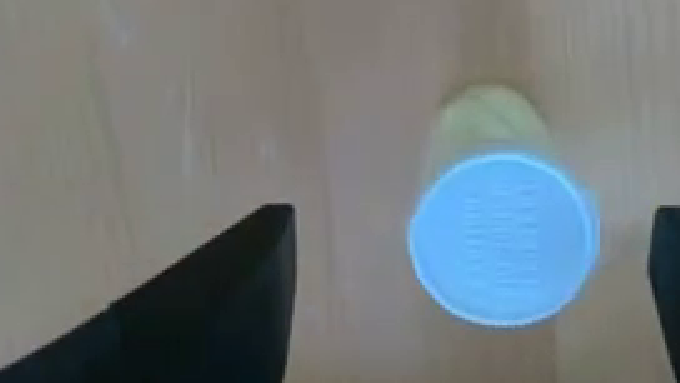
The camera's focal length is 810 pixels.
estimated depth of the point at 608,371: 18.6 cm
depth order the point at 516,91 vs the yellow bottle near 503,231 - farther: the point at 516,91
distance from camera to the point at 126,349: 6.9 cm
estimated depth of the point at 258,271: 8.5 cm
Distance (the yellow bottle near 503,231, the point at 51,269): 12.1 cm
nearest pick (the point at 51,269, the point at 513,41): the point at 513,41
distance from the point at 516,91 to the point at 513,41: 1.1 cm
Euclidean the point at 258,271–the point at 126,349: 1.9 cm
